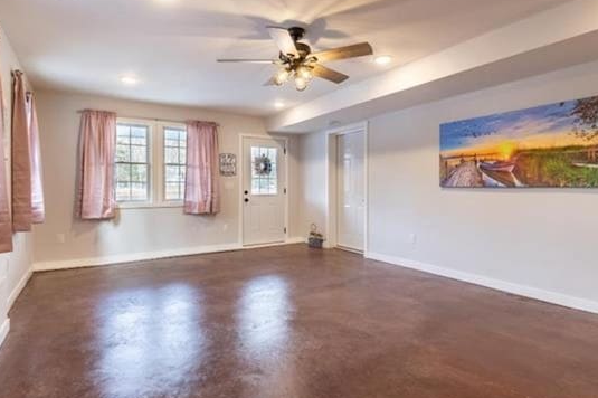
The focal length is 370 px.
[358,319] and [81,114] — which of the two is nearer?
[358,319]

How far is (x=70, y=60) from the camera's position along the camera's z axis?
4.01 metres

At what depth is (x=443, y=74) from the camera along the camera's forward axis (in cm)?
374

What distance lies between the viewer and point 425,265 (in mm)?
5235

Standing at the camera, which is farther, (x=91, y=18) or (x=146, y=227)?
(x=146, y=227)

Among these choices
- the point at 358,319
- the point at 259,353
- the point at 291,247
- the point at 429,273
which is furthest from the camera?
the point at 291,247

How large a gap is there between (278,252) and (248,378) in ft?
14.2

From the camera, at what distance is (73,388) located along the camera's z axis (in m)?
2.31

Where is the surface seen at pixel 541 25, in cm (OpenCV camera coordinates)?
(194, -139, 294)

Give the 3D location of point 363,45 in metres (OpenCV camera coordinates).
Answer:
(0.52, -1.23, 2.93)

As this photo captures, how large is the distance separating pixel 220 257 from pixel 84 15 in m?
4.16

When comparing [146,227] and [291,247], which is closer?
[146,227]

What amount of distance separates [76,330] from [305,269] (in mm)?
2954

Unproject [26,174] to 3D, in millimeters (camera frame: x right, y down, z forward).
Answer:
(-2550, -227, 3450)

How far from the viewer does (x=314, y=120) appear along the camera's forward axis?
6.09 meters

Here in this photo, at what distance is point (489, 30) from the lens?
129 inches

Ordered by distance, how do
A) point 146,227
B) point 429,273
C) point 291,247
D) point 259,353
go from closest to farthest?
point 259,353 → point 429,273 → point 146,227 → point 291,247

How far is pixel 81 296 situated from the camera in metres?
4.11

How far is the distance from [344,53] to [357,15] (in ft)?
0.98

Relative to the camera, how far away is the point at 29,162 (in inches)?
138

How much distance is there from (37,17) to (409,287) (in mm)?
4535

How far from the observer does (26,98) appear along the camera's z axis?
3.96 meters

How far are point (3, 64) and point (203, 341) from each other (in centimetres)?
305
